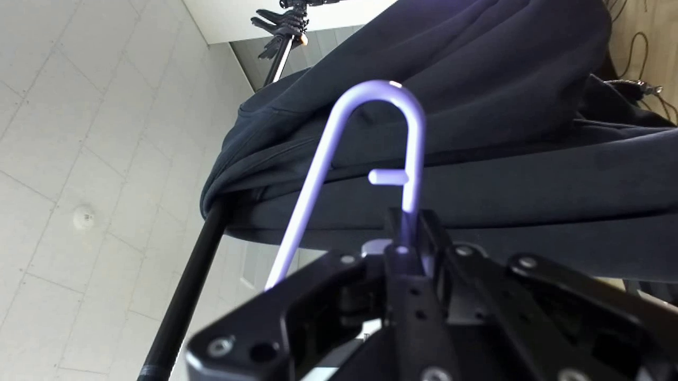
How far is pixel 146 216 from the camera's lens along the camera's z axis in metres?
2.025

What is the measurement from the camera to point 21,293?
1394 millimetres

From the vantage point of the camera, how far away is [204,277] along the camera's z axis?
360 mm

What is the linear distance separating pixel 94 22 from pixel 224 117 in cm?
116.9

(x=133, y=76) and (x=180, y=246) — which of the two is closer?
(x=133, y=76)

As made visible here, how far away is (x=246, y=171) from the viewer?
1.365ft

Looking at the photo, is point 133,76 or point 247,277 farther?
point 247,277

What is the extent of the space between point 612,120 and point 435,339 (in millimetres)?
516

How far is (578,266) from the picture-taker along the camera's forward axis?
33.3 centimetres

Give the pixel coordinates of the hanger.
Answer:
(310, 186)

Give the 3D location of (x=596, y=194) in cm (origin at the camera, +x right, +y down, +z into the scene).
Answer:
(22.0, 0.2, 33.6)

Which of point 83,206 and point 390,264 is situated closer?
point 390,264

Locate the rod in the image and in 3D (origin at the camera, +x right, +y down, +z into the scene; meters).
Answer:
(184, 296), at (-0.136, 0.090, 0.337)

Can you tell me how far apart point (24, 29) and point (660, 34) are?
2822 millimetres

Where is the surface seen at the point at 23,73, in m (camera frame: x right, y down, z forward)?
(-1.181, -0.442, 1.445)

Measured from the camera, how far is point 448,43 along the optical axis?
38.6cm

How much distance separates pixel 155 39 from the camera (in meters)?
2.191

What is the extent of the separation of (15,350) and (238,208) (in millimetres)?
1479

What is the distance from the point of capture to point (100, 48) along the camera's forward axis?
5.924 feet
